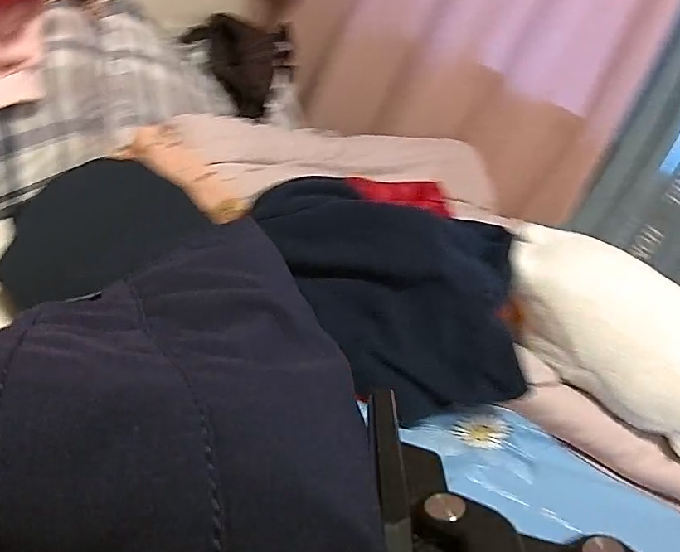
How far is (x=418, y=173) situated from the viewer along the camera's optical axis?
1.079 m

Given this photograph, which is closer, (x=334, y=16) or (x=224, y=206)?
(x=224, y=206)

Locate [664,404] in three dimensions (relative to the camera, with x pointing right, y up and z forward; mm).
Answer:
(456, -183, 597)

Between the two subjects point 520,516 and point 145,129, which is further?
point 145,129

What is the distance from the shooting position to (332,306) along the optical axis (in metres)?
0.573

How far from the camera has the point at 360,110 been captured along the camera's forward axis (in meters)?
1.381

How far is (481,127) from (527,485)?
1.005 metres

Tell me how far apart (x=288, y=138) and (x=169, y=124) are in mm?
223

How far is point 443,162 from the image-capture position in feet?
3.860

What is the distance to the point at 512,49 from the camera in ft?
3.956

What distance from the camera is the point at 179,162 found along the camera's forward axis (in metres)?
0.675

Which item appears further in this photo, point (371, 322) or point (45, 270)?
point (371, 322)

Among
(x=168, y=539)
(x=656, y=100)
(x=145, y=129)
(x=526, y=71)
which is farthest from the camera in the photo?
(x=526, y=71)

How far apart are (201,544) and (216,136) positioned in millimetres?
755

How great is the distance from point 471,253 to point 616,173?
0.831 meters

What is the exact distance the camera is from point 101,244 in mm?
414

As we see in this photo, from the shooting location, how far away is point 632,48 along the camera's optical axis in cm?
106.6

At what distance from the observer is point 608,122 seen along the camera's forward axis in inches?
44.99

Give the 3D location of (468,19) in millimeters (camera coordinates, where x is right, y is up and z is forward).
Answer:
(338, 692, 1217)

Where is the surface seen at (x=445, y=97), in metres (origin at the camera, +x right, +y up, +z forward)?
(0.283, 0.485, 1.302)

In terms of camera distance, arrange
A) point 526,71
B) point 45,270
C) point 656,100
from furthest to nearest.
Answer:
point 526,71 > point 656,100 > point 45,270

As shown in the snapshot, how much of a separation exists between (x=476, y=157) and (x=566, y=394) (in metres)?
0.805

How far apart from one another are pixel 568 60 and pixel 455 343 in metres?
0.998
